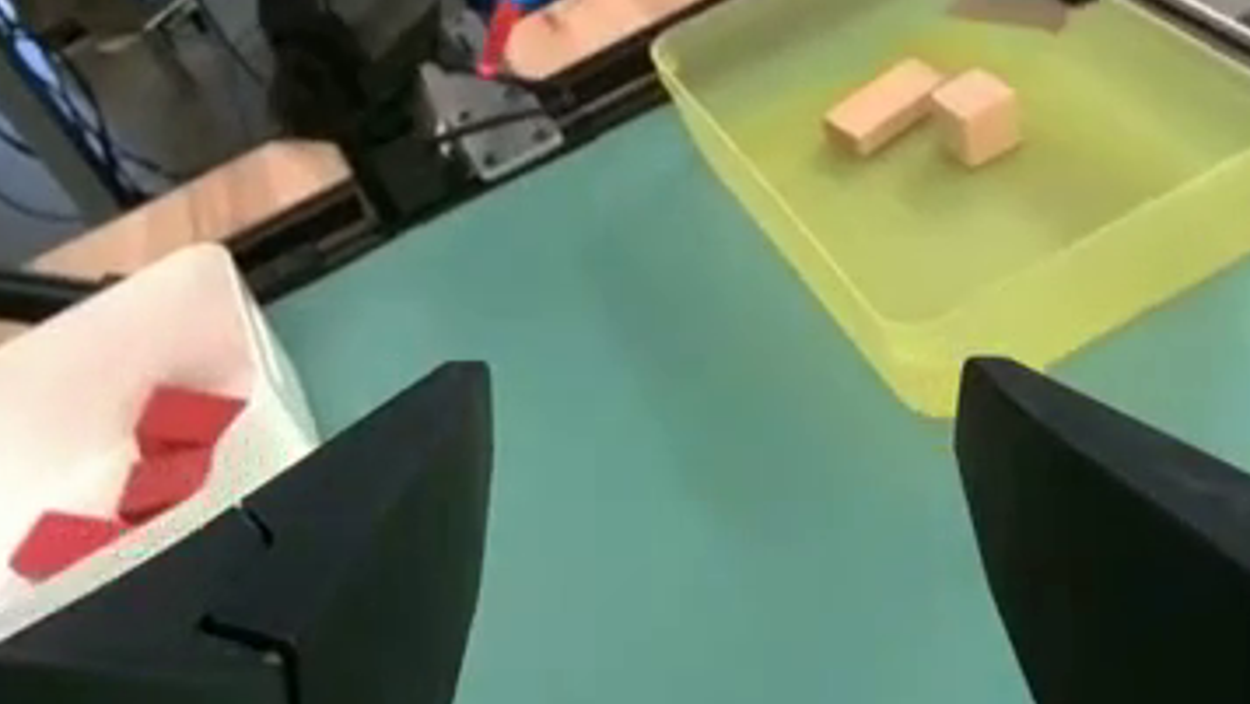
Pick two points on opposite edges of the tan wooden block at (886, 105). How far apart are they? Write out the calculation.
True span ≈ 6.4 cm
Edges: (835, 143), (934, 71)
Apparent span = √((934 − 835)² + (143 − 71)²) = 122 px
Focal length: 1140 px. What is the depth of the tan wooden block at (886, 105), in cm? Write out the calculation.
Depth = focal length × true span ÷ apparent span = 1140 × 6.4 ÷ 122 = 59.8 cm
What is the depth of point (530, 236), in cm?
60.8
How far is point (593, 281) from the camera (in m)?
0.569
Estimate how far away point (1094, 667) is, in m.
0.083
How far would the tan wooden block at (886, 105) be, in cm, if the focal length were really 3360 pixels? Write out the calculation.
Depth = focal length × true span ÷ apparent span = 3360 × 6.4 ÷ 122 = 176.3 cm
